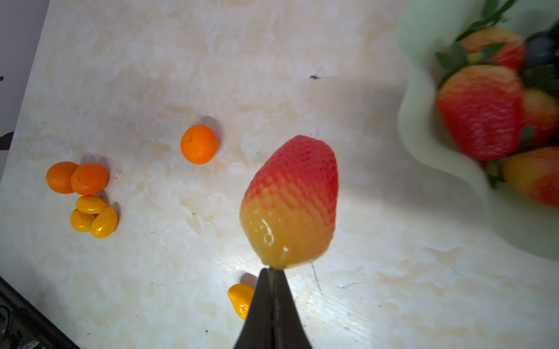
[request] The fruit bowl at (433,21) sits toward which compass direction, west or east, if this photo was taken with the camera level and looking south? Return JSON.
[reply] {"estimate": "west"}
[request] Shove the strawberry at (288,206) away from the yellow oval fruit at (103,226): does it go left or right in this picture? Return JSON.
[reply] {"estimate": "right"}
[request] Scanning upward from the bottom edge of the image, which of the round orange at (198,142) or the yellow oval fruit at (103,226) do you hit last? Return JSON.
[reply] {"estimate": "the round orange"}
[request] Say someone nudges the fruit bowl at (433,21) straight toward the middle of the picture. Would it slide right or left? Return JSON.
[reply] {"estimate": "left"}
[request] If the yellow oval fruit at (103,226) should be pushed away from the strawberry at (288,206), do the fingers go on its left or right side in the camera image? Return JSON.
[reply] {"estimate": "right"}
